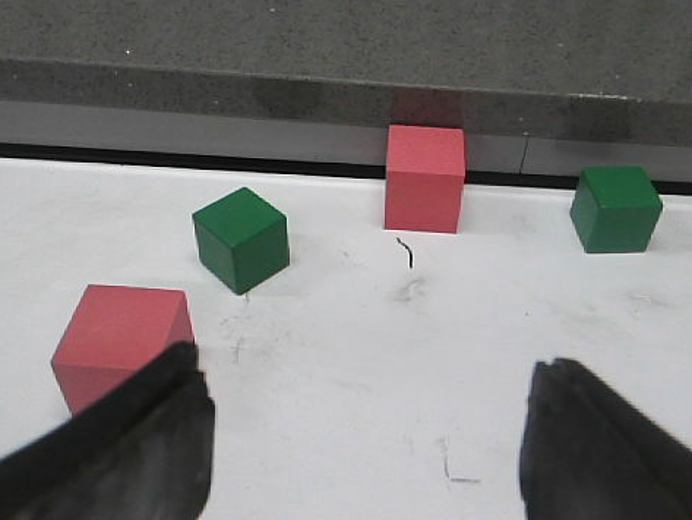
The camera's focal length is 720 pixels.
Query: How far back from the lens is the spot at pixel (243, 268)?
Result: roughly 0.512 meters
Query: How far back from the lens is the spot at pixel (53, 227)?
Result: roughly 0.576 meters
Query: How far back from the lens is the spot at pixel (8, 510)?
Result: roughly 0.070 meters
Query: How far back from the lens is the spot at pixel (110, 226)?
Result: roughly 0.578 meters
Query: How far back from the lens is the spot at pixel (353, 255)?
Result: roughly 0.554 meters
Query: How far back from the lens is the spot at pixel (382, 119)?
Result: roughly 0.579 meters
